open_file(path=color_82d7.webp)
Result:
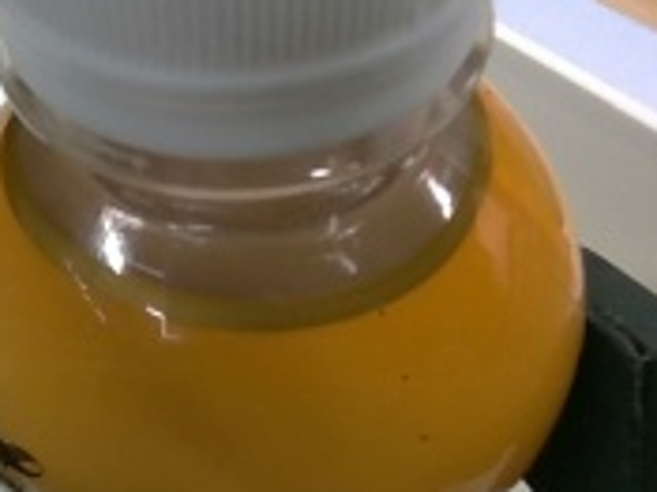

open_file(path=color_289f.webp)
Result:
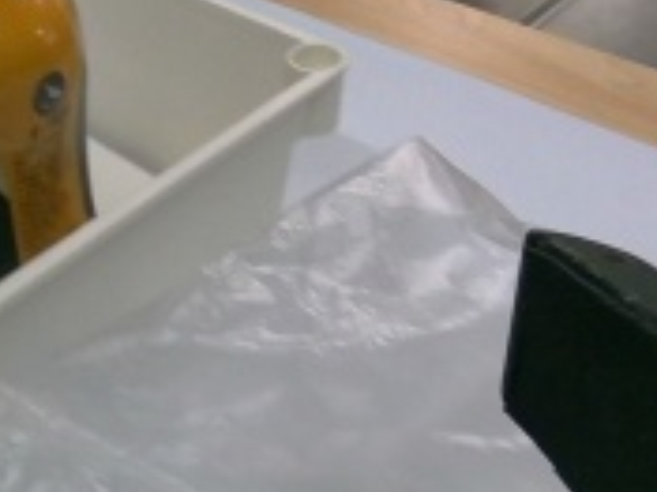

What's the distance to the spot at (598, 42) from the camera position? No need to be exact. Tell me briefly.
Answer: Looks like 184 centimetres.
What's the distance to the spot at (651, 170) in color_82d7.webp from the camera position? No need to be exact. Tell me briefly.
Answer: 18 centimetres or so.
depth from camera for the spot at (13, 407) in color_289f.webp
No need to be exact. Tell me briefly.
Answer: Maybe 21 centimetres.
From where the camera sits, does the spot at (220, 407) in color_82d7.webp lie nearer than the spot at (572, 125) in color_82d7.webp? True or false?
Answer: True
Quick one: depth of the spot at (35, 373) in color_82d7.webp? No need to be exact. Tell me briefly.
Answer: Roughly 6 centimetres.
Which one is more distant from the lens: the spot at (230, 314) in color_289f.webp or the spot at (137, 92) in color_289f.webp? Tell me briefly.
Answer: The spot at (137, 92) in color_289f.webp, it's more distant.
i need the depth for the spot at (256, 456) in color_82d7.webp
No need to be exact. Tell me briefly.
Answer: It's 6 centimetres away.
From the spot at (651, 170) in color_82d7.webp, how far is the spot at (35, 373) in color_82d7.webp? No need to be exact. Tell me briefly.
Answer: Close to 15 centimetres.
